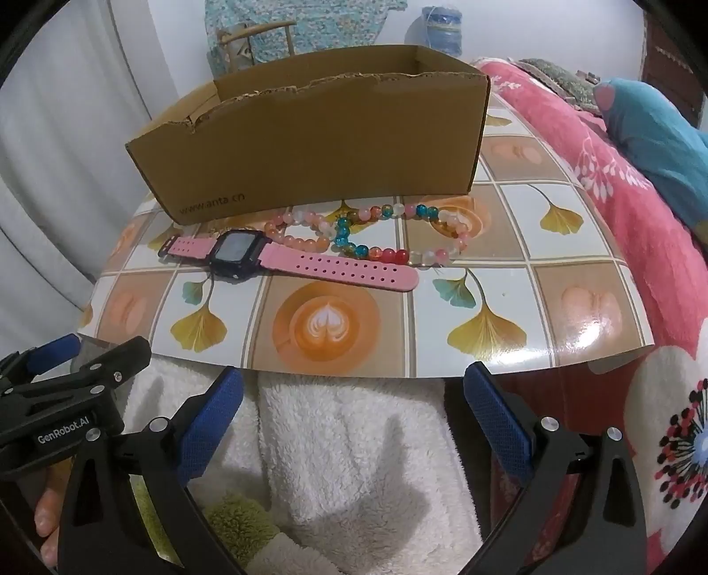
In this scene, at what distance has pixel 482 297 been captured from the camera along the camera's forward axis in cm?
16.5

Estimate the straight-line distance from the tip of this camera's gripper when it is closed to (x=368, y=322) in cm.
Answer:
4.2

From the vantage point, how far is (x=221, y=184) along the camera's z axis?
0.202 metres

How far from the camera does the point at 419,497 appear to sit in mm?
110

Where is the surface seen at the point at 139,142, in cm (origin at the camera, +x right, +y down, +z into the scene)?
(-17.8, -12.6, 15.0)

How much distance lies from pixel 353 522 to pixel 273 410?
0.079m

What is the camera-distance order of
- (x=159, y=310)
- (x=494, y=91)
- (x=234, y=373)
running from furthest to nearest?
1. (x=494, y=91)
2. (x=159, y=310)
3. (x=234, y=373)

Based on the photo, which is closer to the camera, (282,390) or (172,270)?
(282,390)

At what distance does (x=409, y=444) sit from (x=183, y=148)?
258mm

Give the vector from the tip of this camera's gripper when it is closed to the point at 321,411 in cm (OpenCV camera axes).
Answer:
(-1.7, 2.9, 1.0)

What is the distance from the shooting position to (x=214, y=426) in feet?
0.251

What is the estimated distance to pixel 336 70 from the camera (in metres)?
0.263

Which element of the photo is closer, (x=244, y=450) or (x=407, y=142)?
(x=244, y=450)

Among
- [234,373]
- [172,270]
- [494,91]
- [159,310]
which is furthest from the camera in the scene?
[494,91]

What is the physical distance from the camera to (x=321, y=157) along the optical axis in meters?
0.188

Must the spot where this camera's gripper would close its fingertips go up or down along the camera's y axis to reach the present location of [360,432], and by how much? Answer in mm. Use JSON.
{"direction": "down", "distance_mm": 38}

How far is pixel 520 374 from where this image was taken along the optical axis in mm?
135

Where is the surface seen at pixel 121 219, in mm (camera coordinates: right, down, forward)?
(-961, -305, 809)

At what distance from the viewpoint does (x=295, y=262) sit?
7.61 inches

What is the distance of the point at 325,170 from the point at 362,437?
0.189 m

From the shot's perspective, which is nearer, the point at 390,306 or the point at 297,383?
the point at 297,383

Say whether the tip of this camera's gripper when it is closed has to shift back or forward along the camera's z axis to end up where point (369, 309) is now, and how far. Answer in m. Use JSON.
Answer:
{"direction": "forward", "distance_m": 0.041}

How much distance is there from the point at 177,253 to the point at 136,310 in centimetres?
6.7

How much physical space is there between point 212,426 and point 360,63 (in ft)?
1.266

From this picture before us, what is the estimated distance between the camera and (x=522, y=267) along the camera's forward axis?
17.2 cm

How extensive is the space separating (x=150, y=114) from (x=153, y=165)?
163.8 centimetres

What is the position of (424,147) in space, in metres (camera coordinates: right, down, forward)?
(0.055, -0.109, 0.179)
